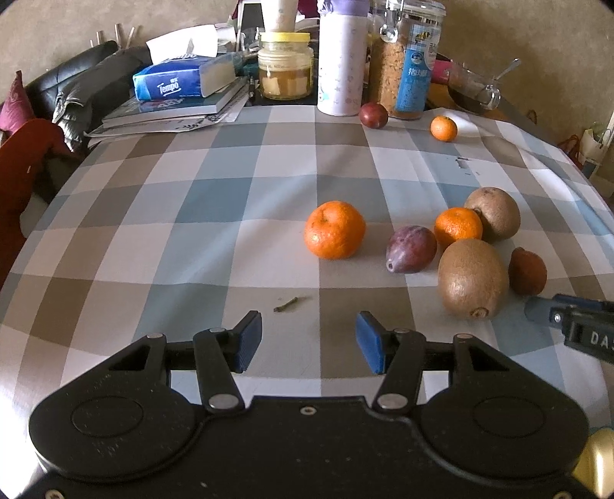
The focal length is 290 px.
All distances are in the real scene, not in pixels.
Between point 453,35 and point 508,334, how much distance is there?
5.213 ft

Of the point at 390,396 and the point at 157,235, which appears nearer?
the point at 390,396

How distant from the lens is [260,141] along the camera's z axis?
325mm

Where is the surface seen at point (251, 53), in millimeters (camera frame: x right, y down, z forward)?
(-129, -437, 519)

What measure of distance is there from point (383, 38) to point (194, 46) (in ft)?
1.02

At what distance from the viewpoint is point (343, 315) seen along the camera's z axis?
18.5cm

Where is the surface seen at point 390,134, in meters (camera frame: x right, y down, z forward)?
(0.106, -0.153, 0.347)

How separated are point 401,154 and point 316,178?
117 millimetres

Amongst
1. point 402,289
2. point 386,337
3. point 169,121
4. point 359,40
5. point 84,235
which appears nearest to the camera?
point 386,337

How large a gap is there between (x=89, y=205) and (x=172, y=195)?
0.12 metres

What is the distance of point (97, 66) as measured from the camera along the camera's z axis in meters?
0.49

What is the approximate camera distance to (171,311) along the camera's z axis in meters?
0.18

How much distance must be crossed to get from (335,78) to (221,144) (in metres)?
0.17

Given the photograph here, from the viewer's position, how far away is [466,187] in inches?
11.09

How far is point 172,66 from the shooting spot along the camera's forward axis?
14.17 inches

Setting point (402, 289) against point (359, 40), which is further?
point (359, 40)

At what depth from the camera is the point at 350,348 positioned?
170 millimetres

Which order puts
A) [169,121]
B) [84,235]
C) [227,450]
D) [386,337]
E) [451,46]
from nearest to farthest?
[227,450] → [386,337] → [84,235] → [169,121] → [451,46]

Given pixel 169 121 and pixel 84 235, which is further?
pixel 169 121

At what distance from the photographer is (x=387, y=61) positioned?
12.55 inches

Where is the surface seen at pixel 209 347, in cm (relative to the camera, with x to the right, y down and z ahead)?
(-3.2, 3.2, 8.5)

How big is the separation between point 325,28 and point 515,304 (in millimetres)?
374

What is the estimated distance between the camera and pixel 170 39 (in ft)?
1.17
